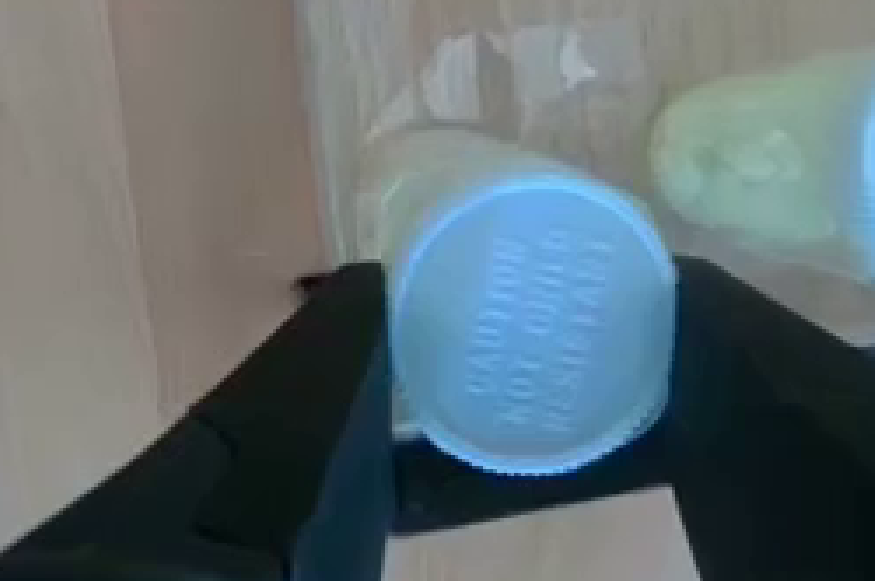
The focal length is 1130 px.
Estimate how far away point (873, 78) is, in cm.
11.4
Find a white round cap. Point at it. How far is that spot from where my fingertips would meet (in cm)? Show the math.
Where the fingertips would meet: pixel (517, 325), depth: about 10.9 cm
White round cap: pixel (530, 278), depth: about 10.0 cm
Forward = object depth - fingertip depth = 10.0 - 10.9 = -0.9 cm
Right of the fingertips: about 0.0 cm
Down from the fingertips: about -0.6 cm
Distance = sqrt(forward^2 + right^2 + down^2) = sqrt((-0.9)^2 + 0.0^2 + (-0.6)^2) = 1.1 cm
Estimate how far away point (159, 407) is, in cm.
30.5
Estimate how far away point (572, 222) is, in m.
0.101
